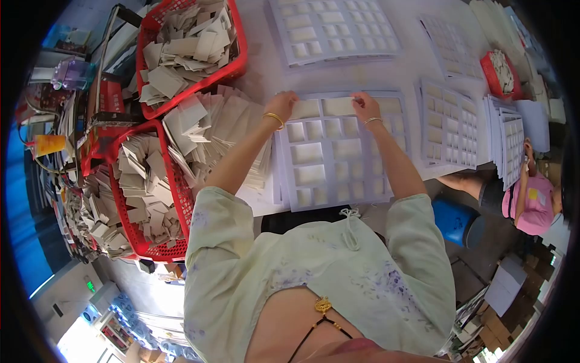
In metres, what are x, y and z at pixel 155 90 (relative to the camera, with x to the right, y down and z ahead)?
(-0.410, -0.279, 0.402)

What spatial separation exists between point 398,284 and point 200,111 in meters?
0.532

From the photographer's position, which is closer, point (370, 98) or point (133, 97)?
point (370, 98)

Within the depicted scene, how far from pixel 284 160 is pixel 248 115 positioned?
0.174 metres

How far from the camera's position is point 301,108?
49.3 centimetres

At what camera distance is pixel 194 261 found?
0.228 metres

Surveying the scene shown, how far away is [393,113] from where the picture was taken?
1.684 feet

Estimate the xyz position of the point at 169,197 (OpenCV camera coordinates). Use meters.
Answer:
(-0.440, 0.053, 0.572)

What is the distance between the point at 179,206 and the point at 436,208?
1682 mm

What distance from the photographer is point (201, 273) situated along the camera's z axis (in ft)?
0.700

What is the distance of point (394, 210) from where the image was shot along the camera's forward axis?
357 millimetres

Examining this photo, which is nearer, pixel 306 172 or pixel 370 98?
pixel 370 98

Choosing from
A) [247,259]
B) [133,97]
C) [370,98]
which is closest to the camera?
[247,259]

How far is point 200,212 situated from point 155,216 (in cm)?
49.3

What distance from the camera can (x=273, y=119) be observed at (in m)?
0.428

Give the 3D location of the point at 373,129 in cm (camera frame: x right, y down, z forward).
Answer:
(21.2, -13.6, 43.1)

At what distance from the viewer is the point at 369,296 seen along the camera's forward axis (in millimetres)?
207

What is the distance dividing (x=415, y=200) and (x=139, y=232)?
971mm

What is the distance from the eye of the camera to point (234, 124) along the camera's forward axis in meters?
0.501

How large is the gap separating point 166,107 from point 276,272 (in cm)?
52.0

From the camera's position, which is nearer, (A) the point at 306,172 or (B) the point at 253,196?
(A) the point at 306,172

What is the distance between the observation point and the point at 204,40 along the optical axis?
40.6 cm

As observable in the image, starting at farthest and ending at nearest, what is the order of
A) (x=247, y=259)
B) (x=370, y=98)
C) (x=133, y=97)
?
(x=133, y=97) → (x=370, y=98) → (x=247, y=259)
